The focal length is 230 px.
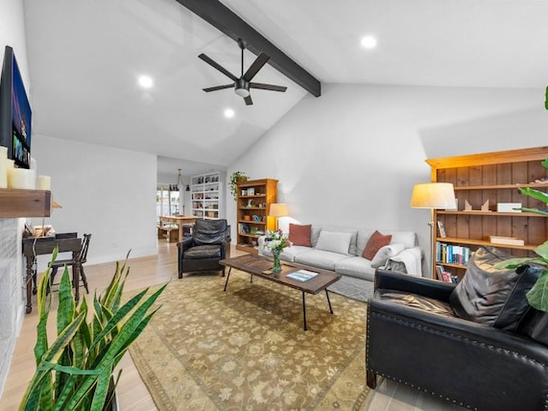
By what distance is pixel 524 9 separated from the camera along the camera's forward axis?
1.58 meters

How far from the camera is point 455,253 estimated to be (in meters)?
2.76

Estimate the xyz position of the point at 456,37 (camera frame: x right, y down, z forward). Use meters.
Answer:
(1.63, -1.50, 2.02)

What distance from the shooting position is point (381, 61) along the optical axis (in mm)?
2878

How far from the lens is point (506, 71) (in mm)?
2293

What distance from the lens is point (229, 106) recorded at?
14.5ft

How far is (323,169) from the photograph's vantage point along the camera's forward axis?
4439mm

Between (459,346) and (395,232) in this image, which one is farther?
(395,232)

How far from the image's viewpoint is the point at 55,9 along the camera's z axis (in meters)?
2.48

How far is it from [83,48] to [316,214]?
416 centimetres

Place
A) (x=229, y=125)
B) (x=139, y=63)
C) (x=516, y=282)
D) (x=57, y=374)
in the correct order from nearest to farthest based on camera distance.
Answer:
(x=57, y=374)
(x=516, y=282)
(x=139, y=63)
(x=229, y=125)

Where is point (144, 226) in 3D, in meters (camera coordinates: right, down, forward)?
(-2.89, 0.46, 5.25)

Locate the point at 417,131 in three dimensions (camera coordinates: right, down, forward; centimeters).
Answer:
(210, -109, 331)

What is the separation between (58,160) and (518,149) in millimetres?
6696

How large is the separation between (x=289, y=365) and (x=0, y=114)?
224cm

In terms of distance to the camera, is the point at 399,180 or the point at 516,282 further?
the point at 399,180

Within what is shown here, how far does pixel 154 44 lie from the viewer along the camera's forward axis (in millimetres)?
3018

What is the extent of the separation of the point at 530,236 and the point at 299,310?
8.81ft

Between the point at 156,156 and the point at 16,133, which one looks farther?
the point at 156,156

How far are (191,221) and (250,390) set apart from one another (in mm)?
5416

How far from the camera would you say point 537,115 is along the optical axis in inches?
96.4

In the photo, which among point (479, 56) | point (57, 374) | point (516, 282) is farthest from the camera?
point (479, 56)

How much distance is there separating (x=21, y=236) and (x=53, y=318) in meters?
0.93
